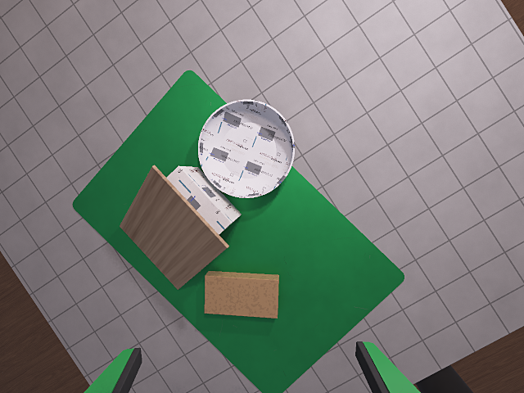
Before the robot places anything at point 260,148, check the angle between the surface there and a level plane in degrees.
0
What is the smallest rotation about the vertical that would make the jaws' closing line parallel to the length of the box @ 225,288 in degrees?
2
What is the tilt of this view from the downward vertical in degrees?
7
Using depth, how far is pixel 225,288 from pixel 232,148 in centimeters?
20.3
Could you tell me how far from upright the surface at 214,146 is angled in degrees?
57
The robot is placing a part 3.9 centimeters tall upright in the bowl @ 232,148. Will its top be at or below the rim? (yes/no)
No.
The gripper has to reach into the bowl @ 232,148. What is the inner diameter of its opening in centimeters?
12.8
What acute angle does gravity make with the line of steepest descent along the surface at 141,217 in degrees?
56
